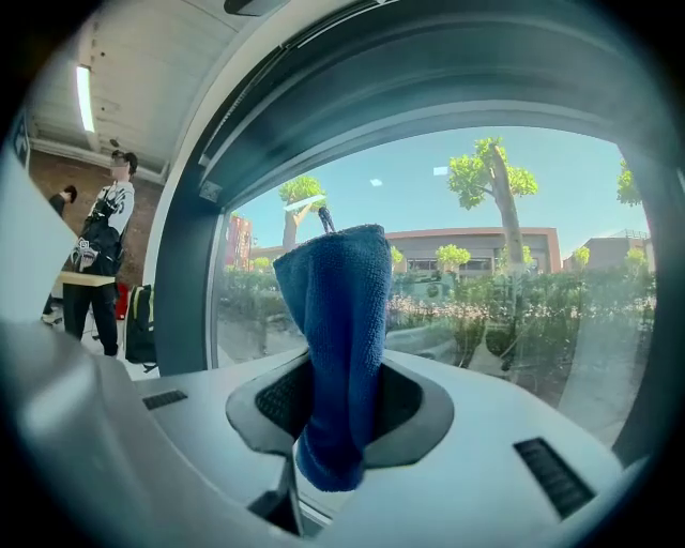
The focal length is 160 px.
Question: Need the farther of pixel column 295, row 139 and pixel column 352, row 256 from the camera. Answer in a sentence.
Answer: Given pixel column 295, row 139 and pixel column 352, row 256, the farther one from the lens is pixel column 295, row 139.

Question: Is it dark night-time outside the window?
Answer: No, it is bright daylight outside.

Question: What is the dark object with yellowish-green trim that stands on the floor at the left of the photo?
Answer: A backpack

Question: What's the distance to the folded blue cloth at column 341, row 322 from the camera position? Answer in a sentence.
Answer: Along the camera's viewing axis, the folded blue cloth at column 341, row 322 is 7.3cm out.

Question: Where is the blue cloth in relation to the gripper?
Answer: The blue cloth is between the jaws of the gripper.

